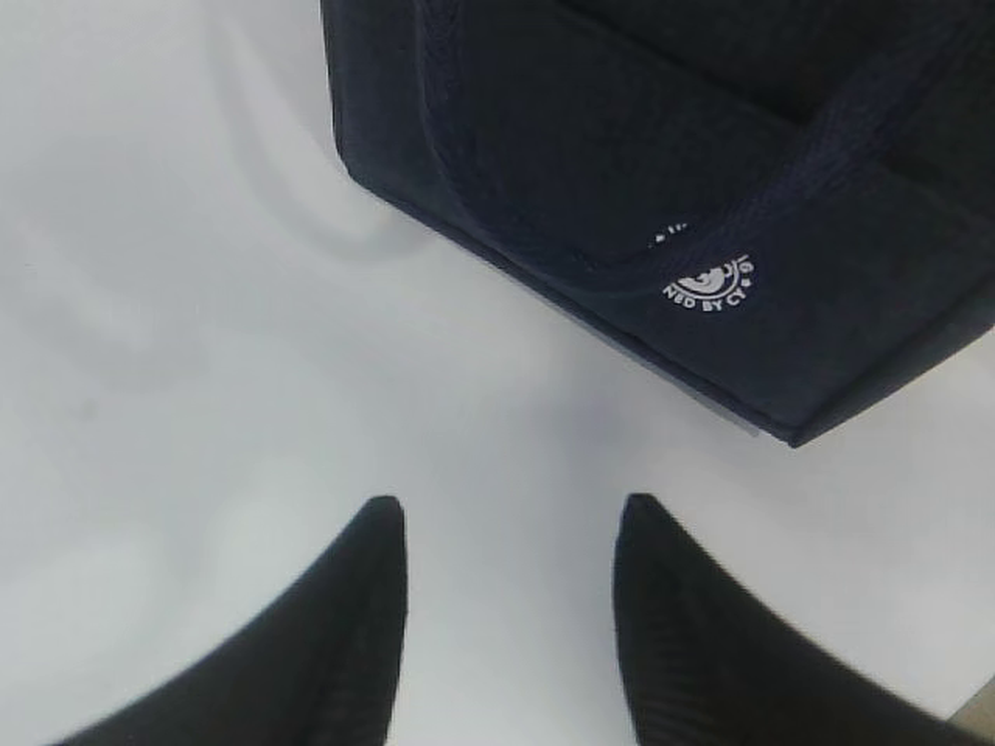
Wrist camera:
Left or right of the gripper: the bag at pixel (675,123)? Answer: Right
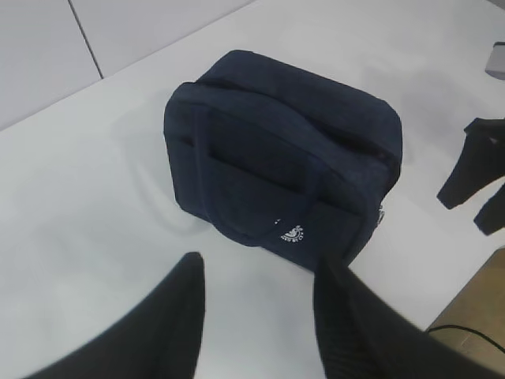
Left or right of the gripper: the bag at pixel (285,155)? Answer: Right
